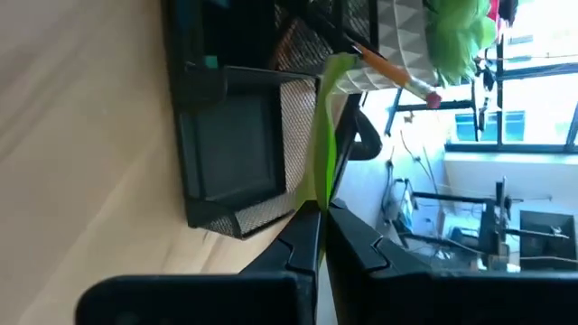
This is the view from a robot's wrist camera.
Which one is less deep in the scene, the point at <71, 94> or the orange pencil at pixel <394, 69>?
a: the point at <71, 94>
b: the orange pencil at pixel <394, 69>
a: the point at <71, 94>

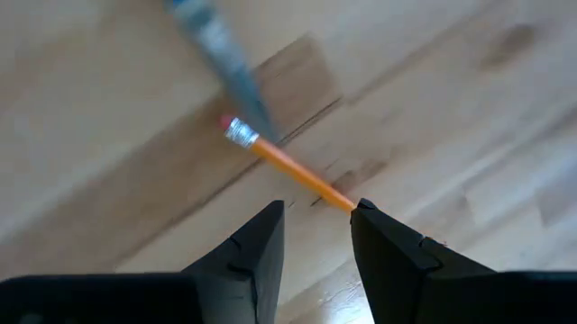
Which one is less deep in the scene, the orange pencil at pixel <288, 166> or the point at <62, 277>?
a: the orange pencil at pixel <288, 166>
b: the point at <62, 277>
b: the point at <62, 277>

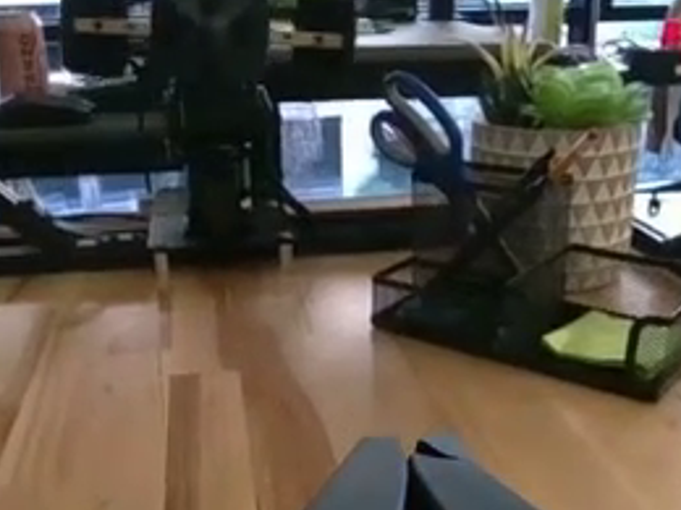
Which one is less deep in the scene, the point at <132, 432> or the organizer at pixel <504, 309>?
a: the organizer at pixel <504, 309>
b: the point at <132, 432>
b: the point at <132, 432>

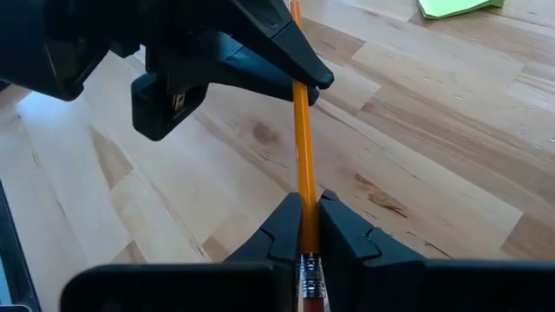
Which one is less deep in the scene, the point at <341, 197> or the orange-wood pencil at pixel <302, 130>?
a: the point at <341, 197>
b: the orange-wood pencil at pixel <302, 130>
b: the orange-wood pencil at pixel <302, 130>

